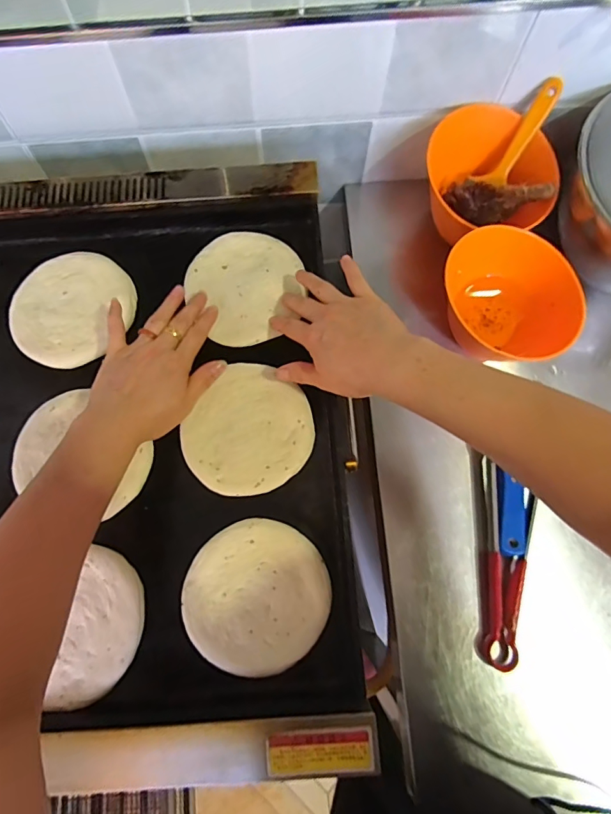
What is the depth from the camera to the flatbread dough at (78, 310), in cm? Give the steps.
Edge pixels: (8, 310), (136, 310)
True size across the line of sight ≈ 13.6 cm
Apparent size = 136 − 8 = 128 px
Focal length ≈ 460 px
Distance from the camera = focal length × true size / apparent size = 460 × 13.6 / 128 = 48.9 cm
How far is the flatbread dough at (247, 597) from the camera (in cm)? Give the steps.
Edge pixels: (256, 517), (256, 678)
True size across the line of sight ≈ 14.2 cm
Apparent size = 678 − 517 = 161 px
Distance from the camera = focal length × true size / apparent size = 460 × 14.2 / 161 = 40.6 cm
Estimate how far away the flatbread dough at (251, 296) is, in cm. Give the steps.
Edge pixels: (183, 287), (304, 288)
True size across the line of sight ≈ 12.9 cm
Apparent size = √((304 − 183)² + (288 − 287)²) = 121 px
Distance from the camera = focal length × true size / apparent size = 460 × 12.9 / 121 = 49.0 cm
